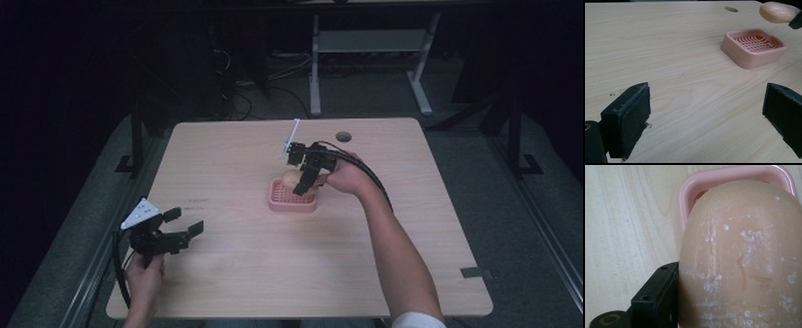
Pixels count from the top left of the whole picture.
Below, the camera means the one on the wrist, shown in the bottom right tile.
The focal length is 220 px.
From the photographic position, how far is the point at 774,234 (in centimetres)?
6.9

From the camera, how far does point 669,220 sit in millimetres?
191

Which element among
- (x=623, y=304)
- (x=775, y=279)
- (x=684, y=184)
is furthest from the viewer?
(x=623, y=304)

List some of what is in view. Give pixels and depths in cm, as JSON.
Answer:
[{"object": "peach oval soap bar", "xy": [745, 280], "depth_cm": 6.8}]

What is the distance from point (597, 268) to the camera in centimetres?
19.3

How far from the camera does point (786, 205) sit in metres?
0.07

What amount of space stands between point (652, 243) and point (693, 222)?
4.57 inches

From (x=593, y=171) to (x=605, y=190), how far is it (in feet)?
0.06

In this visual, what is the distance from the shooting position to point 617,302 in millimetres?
189

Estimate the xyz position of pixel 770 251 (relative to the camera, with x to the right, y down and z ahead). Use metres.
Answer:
(0.026, 0.002, 0.068)

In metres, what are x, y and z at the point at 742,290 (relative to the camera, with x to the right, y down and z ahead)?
(0.016, 0.014, 0.068)

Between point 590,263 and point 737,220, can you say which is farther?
point 590,263

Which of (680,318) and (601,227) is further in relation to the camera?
(601,227)

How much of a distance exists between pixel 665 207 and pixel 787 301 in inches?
5.73

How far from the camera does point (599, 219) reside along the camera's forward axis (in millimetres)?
197

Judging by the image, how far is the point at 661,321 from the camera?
0.226ft

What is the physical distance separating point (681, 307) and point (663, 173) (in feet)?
0.47

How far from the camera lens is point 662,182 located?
195 mm
